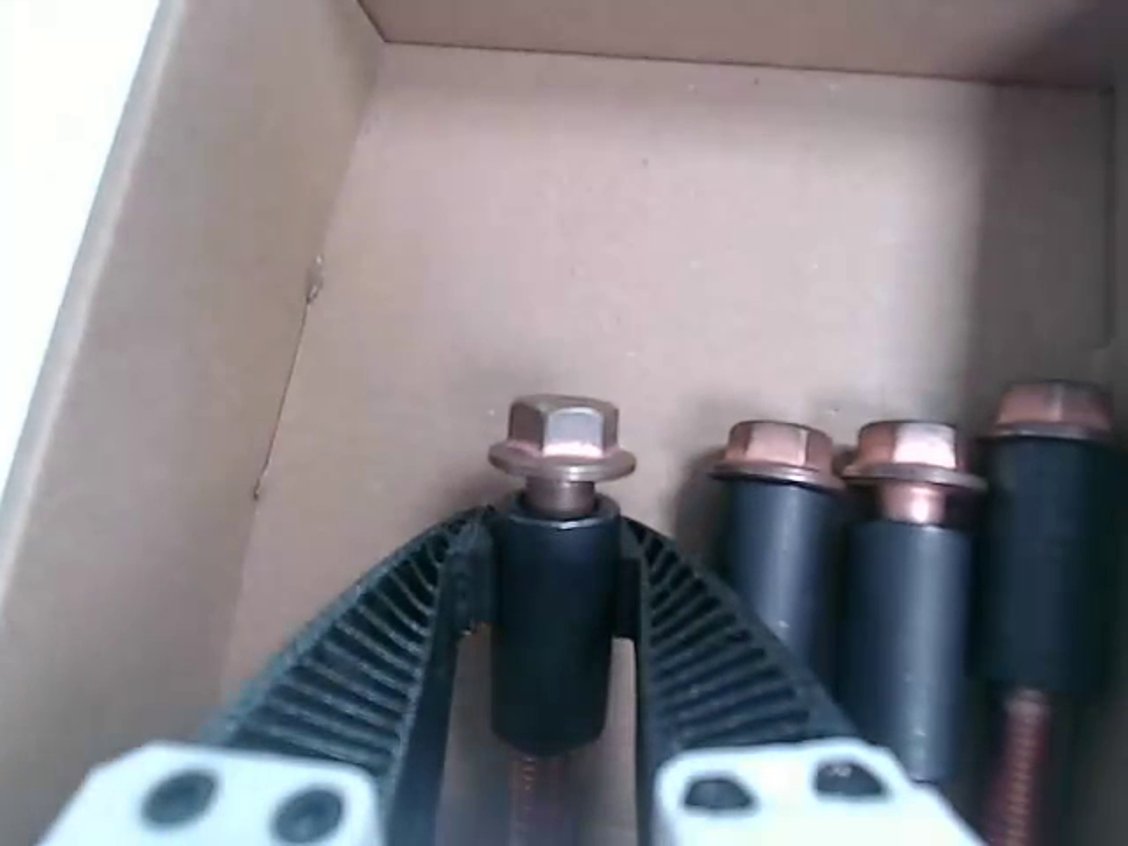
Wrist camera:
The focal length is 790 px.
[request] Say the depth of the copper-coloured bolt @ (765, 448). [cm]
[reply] It's about 12.0 centimeters away.
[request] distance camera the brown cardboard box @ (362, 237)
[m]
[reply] Roughly 0.162 meters from the viewpoint.
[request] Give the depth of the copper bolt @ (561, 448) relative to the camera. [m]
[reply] Around 0.115 meters.
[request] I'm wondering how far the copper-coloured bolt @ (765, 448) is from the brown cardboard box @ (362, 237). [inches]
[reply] Straight line: 3.7 inches.
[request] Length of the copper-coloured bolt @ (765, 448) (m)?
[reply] I'd put the copper-coloured bolt @ (765, 448) at 0.016 meters.
